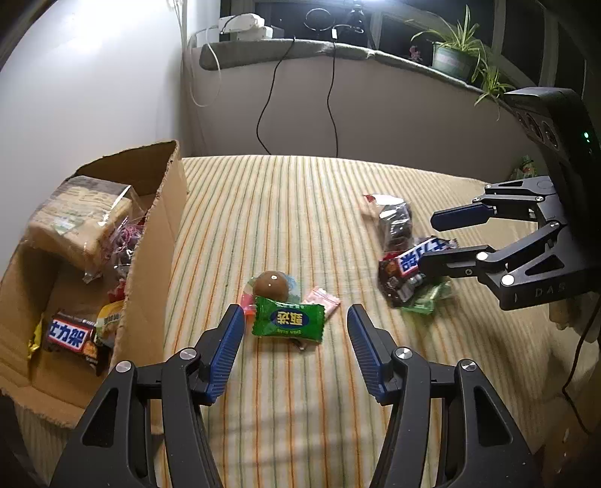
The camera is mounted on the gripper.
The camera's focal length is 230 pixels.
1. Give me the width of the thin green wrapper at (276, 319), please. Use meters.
Maybe 0.022 m.
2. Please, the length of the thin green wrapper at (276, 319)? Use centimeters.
Roughly 4.5 cm.
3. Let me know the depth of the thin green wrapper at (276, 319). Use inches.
The depth is 5.5 in.
